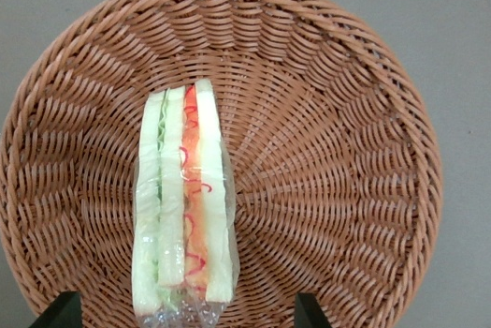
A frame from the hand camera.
What's the range from the camera to the sandwich near (182, 191)?
The camera is 19.7 cm from the sandwich near (182, 191).
wrist camera: gripper needs up or down to point at the sandwich near (182, 191)?
Up.
By how much should the gripper move forward to bring its tips level with the basket near (341, 186)?
About 11.8 cm along the axis.
Looking at the gripper, is the basket near (341, 186) off to its left or its right?
Right, no doubt.
The sandwich near (182, 191) sideways from the fingers: how far?
Best guess: 0.6 cm left.
